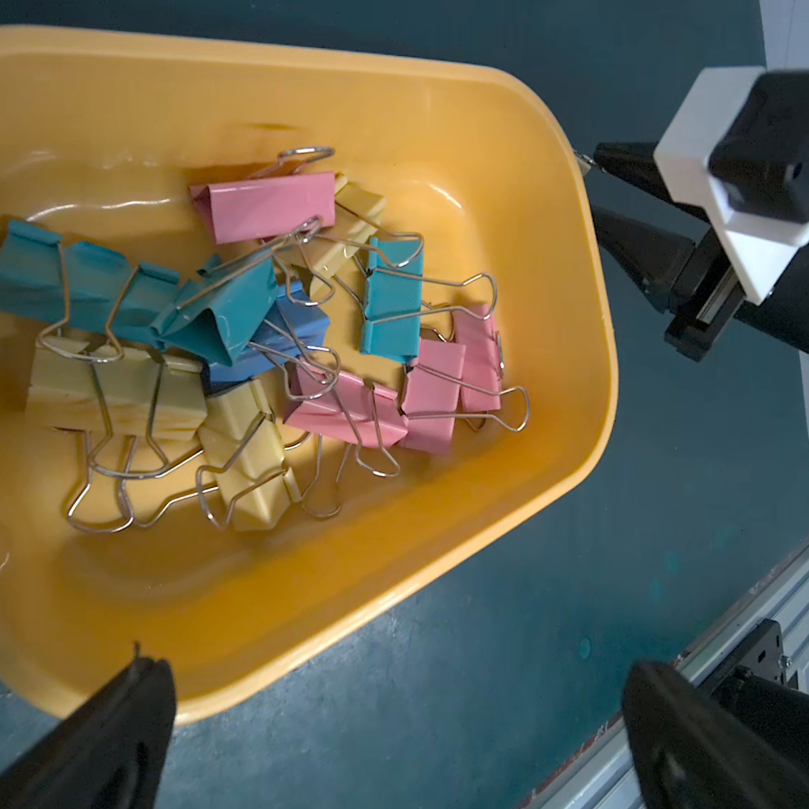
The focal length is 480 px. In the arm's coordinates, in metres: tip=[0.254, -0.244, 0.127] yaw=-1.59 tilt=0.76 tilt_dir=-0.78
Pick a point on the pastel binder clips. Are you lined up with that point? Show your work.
Pastel binder clips: pixel (241, 335)
Going straight down, the gripper lands at: (272, 592)
Error right in the picture ≈ -0.012 m
Error up in the picture ≈ 0.080 m
Picture right, in the arm's axes = (cos(yaw), sin(yaw)) = (cos(-1.59), sin(-1.59)) = (-0.019, -1.000)
Picture up, in the arm's axes = (-sin(yaw), cos(yaw)) = (1.000, -0.019)
Move = error right * picture right + error up * picture up = -0.012 * (-0.019, -1.000) + 0.080 * (1.000, -0.019) = (0.080, 0.010) m
New position = tip + move = (0.254, -0.244) + (0.080, 0.010) = (0.334, -0.234) m
Length of the move = sqrt(0.080^2 + 0.010^2) = 0.081 m
Lined up (within 0.02 m)? 0.081 >= 0.02, so no
